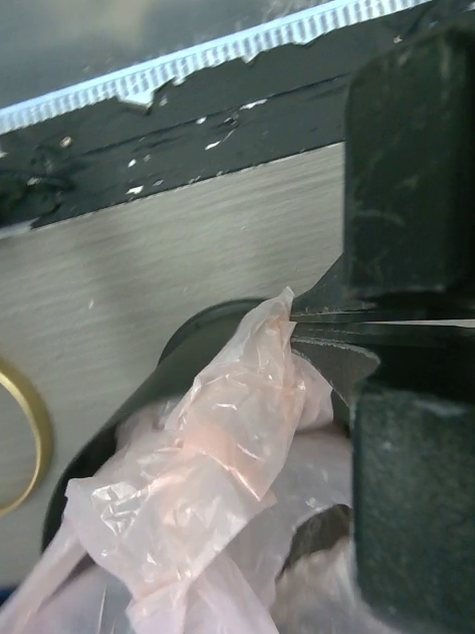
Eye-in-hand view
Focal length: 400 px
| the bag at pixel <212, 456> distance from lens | 0.157 meters |
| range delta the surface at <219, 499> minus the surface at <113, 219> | -0.278 meters |
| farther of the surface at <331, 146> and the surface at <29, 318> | the surface at <29, 318> |
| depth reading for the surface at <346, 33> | 0.379 meters |
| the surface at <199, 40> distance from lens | 0.392 meters |
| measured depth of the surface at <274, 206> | 0.416 meters |
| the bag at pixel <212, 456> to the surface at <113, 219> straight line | 0.344 meters |
